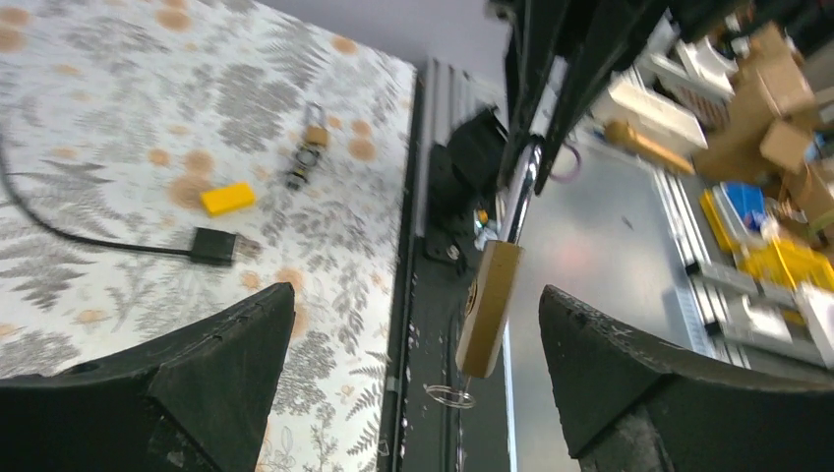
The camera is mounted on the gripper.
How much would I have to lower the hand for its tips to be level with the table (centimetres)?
approximately 29.2 centimetres

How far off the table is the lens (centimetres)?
approximately 41.8 centimetres

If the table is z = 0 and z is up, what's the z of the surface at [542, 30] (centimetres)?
approximately 35.3 centimetres

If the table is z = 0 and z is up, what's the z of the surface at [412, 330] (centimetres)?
approximately 0.0 centimetres

